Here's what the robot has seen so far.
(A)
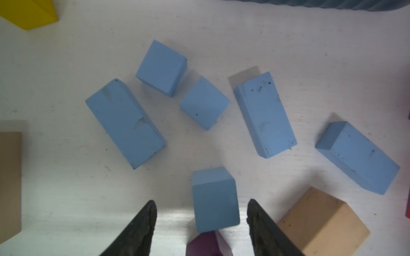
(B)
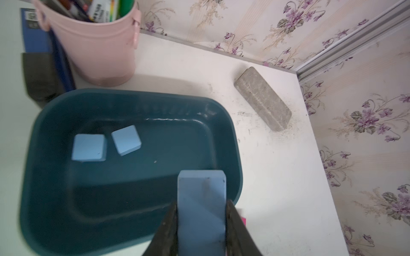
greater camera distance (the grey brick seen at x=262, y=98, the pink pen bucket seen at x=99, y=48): The grey brick.
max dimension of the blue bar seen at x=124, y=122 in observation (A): 2.3 inches.
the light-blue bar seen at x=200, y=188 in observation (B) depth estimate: 3.2 inches.
